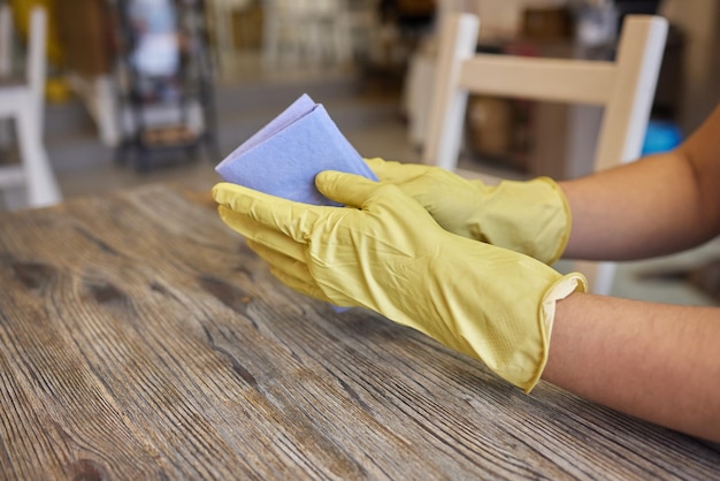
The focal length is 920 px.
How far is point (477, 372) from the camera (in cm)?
103.6
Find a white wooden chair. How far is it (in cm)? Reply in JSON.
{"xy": [550, 85], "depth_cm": 165.3}
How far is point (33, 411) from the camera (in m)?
0.986
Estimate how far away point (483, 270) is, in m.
0.984
